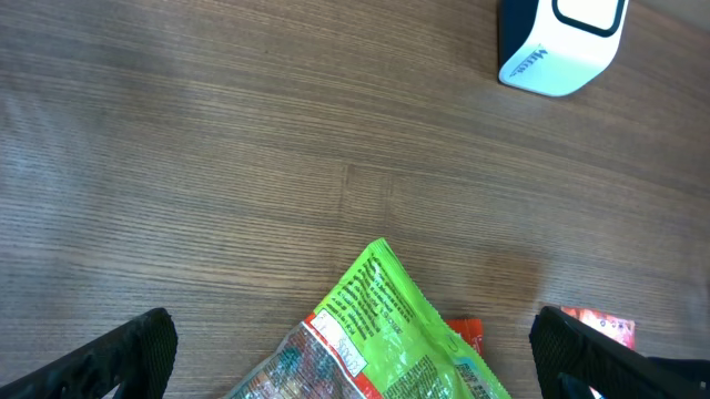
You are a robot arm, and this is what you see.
Robot, how far up or down in your own frame do you need to shift to line up with the green packet located at (373, 348)? Round it. It's 11 cm down.
Left or right of the gripper: the green packet located at (373, 348)? Should be right.
would 20 cm of forward travel leave the gripper short of the red packet located at (467, 326) no
How far does the hand have to reach forward to get level with the green packet located at (373, 348)? Round it. Still 9 cm.
If I wanted my jaws lined up with the red packet located at (467, 326), how far would I slide sideways? Round it. Should be 8 cm right.
